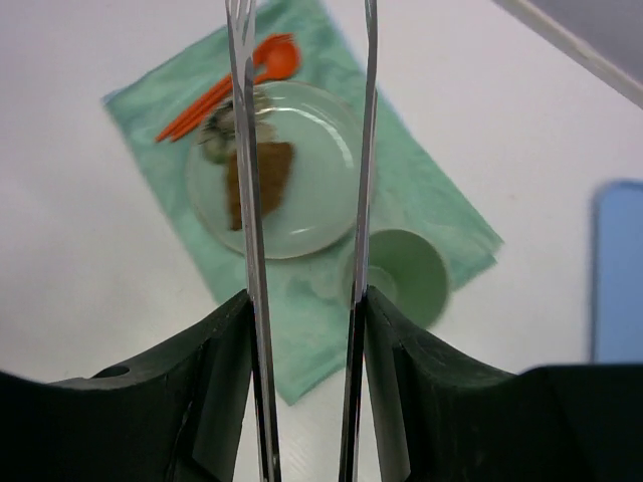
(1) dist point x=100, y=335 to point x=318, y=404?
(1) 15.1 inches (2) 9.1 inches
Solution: 2
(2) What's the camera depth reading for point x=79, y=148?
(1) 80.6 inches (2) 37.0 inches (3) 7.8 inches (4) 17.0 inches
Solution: 4
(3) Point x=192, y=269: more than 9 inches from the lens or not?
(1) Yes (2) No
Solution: 1
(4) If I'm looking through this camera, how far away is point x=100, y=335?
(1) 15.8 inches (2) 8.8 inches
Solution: 1
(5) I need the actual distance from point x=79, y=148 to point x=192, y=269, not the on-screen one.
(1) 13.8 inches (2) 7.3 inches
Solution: 2
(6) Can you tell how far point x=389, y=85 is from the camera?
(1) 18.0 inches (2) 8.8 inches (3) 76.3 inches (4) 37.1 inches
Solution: 1
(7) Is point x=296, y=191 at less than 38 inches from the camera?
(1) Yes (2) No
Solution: 1
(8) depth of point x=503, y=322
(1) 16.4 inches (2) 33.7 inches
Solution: 1
